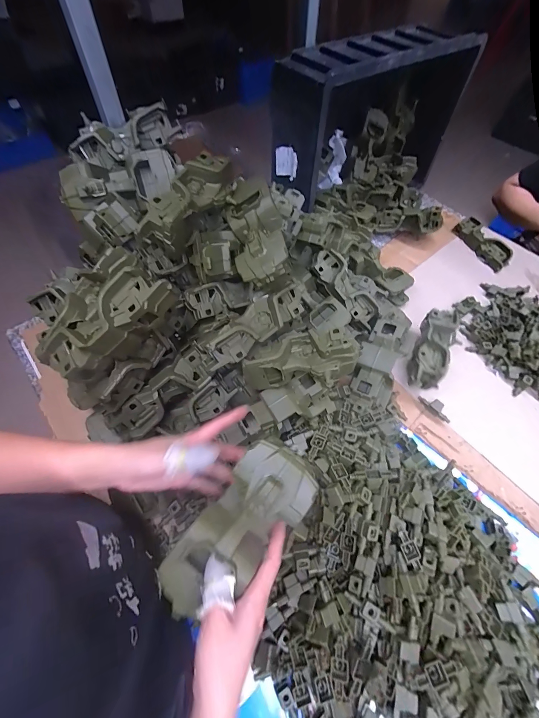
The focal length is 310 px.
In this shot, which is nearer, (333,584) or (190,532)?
(190,532)

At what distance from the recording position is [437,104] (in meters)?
0.842

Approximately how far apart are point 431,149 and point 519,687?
1.168 m

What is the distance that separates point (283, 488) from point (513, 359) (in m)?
0.624

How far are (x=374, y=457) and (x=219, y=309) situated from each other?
349 mm

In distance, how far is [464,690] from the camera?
0.368m

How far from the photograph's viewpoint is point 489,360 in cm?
66.7

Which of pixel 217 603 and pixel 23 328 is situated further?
pixel 23 328

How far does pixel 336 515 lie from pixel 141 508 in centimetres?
29.0

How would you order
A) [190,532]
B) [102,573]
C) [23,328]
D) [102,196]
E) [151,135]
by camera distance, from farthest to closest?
[23,328]
[151,135]
[102,196]
[190,532]
[102,573]

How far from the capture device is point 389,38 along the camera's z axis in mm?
726

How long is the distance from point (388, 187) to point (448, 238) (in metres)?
0.225

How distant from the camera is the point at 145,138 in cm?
52.9

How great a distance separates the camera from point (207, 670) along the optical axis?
0.243 m

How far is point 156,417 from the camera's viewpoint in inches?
19.29

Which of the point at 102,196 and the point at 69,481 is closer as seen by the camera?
the point at 69,481

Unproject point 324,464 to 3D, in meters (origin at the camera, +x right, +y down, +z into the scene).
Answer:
(0.086, 0.164, 0.478)

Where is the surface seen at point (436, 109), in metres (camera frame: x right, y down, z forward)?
(0.461, -0.688, 0.848)

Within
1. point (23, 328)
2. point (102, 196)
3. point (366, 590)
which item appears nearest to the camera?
point (366, 590)

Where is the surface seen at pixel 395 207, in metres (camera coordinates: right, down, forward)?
(0.350, -0.422, 0.854)

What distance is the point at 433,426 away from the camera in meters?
0.594

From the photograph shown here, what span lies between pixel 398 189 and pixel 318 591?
0.943m

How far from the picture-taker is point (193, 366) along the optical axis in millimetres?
484
